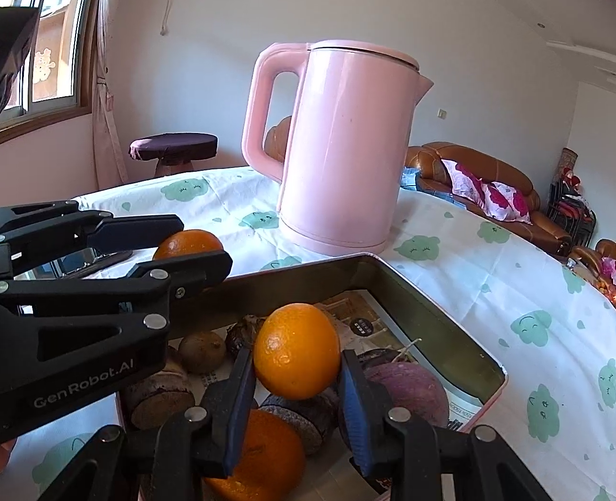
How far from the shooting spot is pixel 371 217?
31.1 centimetres

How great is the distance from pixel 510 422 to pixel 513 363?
73mm

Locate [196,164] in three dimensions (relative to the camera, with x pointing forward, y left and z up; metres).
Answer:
(2.125, 0.862, 0.693)

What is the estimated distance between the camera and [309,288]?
0.731 feet

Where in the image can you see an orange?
(297, 350)

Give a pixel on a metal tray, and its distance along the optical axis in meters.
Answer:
[434,316], 0.190 meters

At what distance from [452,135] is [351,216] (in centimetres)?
289.7

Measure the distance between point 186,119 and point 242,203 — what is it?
2083 mm

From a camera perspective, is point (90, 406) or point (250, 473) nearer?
point (250, 473)

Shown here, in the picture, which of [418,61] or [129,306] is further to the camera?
[418,61]

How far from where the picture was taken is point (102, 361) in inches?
2.22

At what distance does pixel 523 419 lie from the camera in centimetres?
15.3

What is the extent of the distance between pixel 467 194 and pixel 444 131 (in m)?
0.881

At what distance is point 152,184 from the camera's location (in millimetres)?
355

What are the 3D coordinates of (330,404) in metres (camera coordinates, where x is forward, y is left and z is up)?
(0.122, -0.011, -0.071)

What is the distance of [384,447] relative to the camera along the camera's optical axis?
2.48 inches

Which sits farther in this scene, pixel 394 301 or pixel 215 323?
pixel 394 301

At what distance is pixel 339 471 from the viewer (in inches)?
4.73

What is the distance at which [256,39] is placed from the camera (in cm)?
183.3
